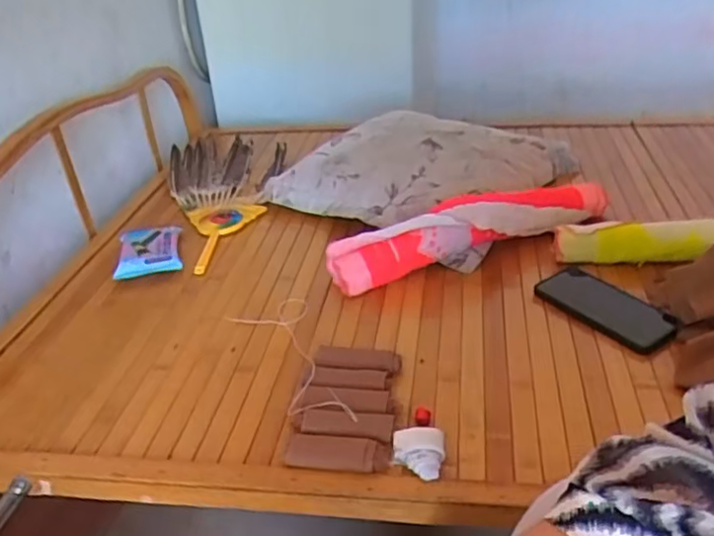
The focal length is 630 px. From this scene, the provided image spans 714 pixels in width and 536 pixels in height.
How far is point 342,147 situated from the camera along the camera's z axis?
105.7 centimetres

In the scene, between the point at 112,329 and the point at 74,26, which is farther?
the point at 74,26

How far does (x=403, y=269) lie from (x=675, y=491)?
0.584 m

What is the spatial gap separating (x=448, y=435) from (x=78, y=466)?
1.201ft

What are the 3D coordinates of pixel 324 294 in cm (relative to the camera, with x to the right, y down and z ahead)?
(-4.4, 3.5, 85.2)

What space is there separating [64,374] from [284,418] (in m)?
0.284

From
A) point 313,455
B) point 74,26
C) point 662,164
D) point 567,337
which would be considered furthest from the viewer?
point 662,164

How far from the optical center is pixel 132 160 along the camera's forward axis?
1.280 metres

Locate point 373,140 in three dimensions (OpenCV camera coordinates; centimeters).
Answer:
(2.7, -20.6, 102.9)

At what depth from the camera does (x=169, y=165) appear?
1.200 m

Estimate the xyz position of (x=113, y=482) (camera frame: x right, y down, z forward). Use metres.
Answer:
(-0.235, 0.206, 0.613)

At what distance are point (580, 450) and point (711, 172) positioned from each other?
0.861m

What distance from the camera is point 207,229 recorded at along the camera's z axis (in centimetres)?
101.3

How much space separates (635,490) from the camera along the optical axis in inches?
11.89

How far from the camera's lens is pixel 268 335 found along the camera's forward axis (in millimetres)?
790

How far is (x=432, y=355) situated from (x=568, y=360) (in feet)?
0.512

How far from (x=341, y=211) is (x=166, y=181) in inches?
14.60

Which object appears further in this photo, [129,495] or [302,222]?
[302,222]

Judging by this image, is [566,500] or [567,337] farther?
[567,337]

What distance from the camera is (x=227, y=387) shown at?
0.715m

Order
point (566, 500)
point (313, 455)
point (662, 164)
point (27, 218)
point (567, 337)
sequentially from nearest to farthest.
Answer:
1. point (566, 500)
2. point (313, 455)
3. point (567, 337)
4. point (27, 218)
5. point (662, 164)

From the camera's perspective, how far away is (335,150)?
1058 mm

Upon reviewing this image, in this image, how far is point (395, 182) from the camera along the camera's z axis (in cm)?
96.5
